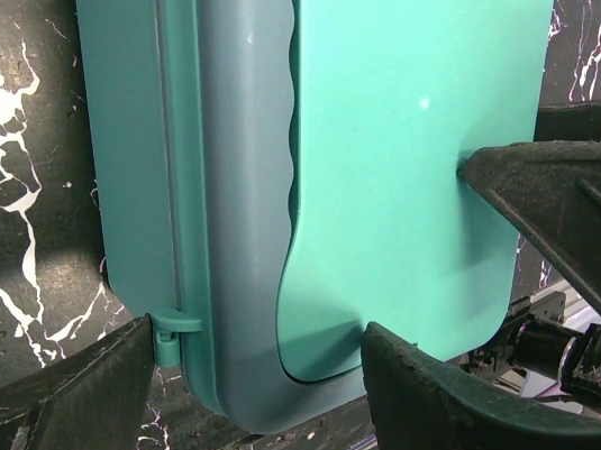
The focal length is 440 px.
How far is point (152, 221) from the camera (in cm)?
14.9
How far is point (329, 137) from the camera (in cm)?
12.5
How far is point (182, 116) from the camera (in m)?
0.114
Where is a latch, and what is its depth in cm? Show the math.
Location: (171, 322)
Edge pixels: (174, 308), (180, 357)
Apparent size = √((180 − 174)² + (357 − 308)²) = 49 px
Actual size ≈ 1.6 cm
Depth = focal length × actual size ÷ apparent size = 440 × 1.6 ÷ 49 = 14.4 cm
